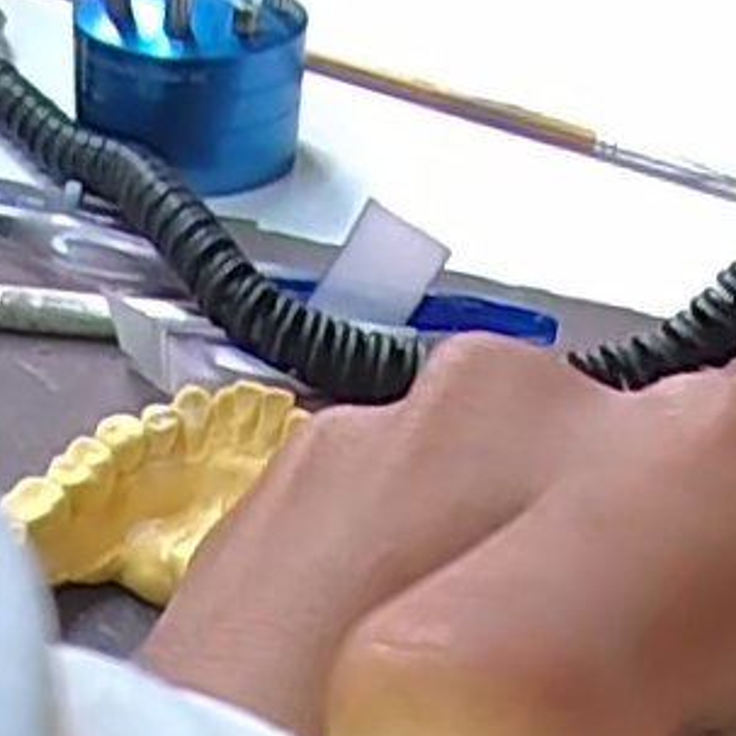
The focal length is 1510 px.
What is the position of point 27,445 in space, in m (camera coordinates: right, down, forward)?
(-0.065, 0.015, 0.282)

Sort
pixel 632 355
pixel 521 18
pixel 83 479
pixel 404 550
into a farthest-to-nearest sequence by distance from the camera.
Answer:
pixel 521 18 → pixel 632 355 → pixel 83 479 → pixel 404 550

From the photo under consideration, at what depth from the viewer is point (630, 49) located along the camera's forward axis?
655 millimetres

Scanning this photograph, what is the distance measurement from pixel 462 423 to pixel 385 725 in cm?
4.6

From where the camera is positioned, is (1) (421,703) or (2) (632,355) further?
(2) (632,355)

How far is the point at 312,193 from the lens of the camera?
0.39 metres

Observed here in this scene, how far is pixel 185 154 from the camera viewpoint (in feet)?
1.26

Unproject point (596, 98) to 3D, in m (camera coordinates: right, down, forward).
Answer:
(0.098, -0.116, 0.685)

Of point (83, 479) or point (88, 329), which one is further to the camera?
point (88, 329)

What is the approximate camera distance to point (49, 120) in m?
0.38

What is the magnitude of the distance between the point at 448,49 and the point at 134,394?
1.202ft

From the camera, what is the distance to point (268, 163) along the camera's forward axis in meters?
0.39

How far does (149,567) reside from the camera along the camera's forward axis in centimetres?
24.1

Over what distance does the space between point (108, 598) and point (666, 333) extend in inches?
4.84

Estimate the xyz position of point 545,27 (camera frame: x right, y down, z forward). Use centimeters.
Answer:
(6.9, -13.4, 62.5)

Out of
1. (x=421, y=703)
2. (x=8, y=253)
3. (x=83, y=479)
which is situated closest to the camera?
(x=421, y=703)

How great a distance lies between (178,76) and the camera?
36.3 cm

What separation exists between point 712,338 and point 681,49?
38.7cm

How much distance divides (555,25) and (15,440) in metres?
0.40

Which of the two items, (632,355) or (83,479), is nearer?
(83,479)

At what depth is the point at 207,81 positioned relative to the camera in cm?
36.3

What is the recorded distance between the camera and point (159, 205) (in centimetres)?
32.2

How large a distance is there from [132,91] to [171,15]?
0.87 inches
